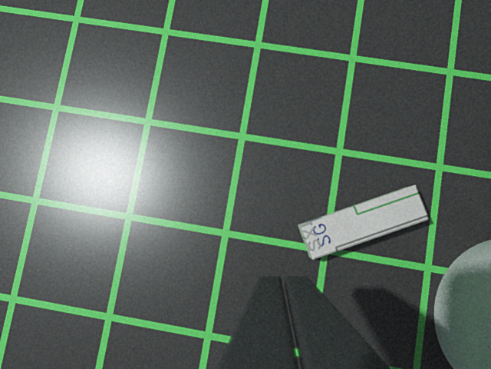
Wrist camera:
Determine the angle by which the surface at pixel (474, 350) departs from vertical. About 5 deg
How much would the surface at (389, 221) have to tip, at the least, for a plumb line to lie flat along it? About 90 deg
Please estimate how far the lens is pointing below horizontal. About 83 deg
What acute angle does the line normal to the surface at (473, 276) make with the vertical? About 84 deg
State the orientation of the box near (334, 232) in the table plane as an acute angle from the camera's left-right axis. About 19 deg
